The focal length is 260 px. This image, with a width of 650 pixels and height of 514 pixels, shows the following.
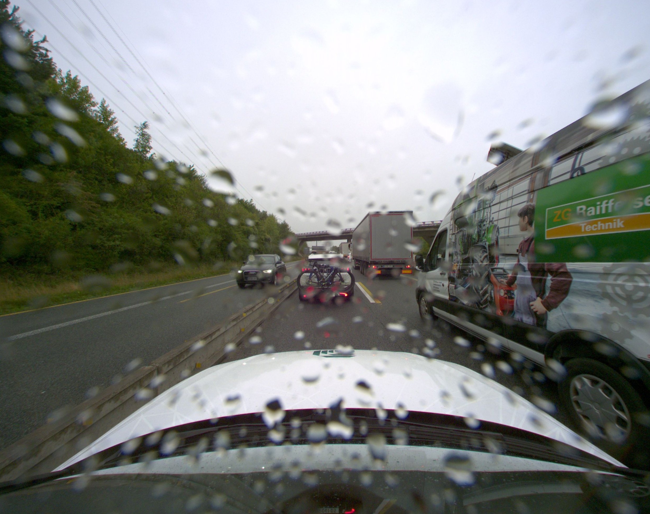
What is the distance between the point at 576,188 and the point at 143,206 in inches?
1126

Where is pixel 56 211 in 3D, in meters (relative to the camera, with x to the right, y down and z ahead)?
(-14.31, -2.38, 13.89)

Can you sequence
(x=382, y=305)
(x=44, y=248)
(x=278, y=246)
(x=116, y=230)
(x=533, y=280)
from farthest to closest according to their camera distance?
(x=278, y=246) → (x=116, y=230) → (x=44, y=248) → (x=382, y=305) → (x=533, y=280)

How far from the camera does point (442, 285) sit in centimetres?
466

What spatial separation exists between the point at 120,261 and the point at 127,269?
1.01m

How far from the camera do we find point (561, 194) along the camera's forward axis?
7.22 feet

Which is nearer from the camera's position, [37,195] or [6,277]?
[6,277]

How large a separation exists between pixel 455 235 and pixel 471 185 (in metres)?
0.81

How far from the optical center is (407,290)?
10.5 meters

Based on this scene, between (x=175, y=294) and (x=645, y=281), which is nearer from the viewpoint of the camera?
(x=645, y=281)

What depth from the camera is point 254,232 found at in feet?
145

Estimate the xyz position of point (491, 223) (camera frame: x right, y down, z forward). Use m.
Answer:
(2.12, -0.43, 3.19)

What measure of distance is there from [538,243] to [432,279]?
284 centimetres

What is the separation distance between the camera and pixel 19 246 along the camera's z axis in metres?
10.6

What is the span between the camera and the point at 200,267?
23042 millimetres

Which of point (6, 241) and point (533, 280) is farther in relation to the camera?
point (6, 241)

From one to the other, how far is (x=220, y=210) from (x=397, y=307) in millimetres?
33334

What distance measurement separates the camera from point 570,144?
215cm

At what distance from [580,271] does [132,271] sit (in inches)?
800

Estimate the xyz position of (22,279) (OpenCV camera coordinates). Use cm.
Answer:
(-1237, 91, 1074)

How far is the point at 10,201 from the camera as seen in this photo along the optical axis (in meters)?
10.1

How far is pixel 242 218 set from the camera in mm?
45097

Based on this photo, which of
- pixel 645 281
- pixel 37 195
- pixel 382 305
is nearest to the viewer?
pixel 645 281
